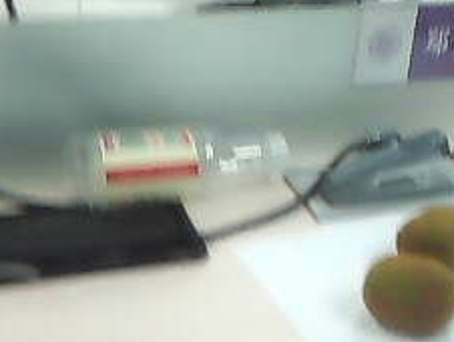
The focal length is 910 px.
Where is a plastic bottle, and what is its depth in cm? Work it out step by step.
Location: (131, 161)
Edge pixels: (78, 164), (287, 153)
Apparent size = sqrt((287 - 78)**2 + (164 - 153)**2) = 209 px
Actual size ~ 19.4 cm
Depth = focal length * actual size / apparent size = 910 * 19.4 / 209 = 84.5 cm
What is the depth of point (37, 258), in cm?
70.7
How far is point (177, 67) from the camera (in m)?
0.821
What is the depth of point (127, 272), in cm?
71.5
